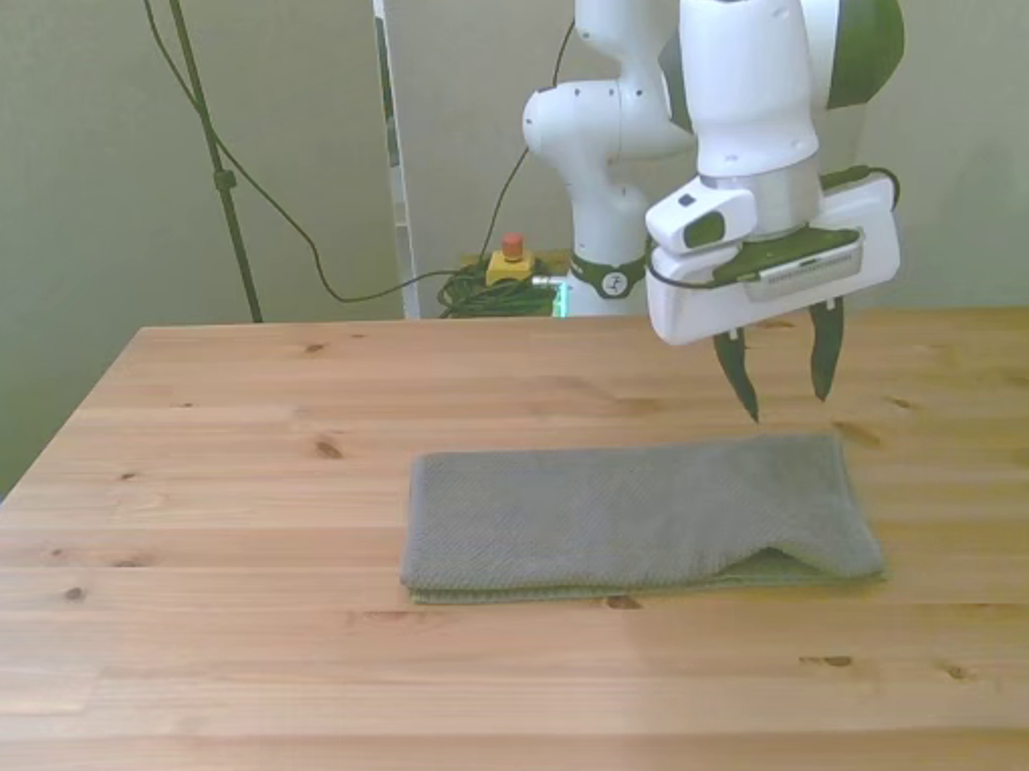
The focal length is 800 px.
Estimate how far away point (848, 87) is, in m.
0.61
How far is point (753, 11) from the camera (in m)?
0.52
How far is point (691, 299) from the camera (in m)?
0.62
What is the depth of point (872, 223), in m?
0.61
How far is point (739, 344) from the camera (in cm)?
65.1
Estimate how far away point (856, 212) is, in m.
0.61
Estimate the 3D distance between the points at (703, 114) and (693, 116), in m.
0.01
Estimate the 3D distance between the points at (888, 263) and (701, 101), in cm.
20.8
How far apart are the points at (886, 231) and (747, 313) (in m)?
0.12
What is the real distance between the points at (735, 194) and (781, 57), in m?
0.09
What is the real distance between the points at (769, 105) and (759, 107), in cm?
0.7
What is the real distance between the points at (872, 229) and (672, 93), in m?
0.19
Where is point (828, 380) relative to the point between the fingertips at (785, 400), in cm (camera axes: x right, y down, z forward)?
3.0, -1.8, -1.7
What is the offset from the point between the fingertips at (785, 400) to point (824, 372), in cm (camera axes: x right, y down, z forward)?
2.5, -2.4, -2.1
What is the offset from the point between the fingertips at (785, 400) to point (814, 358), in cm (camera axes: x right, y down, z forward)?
1.7, -3.7, -1.8
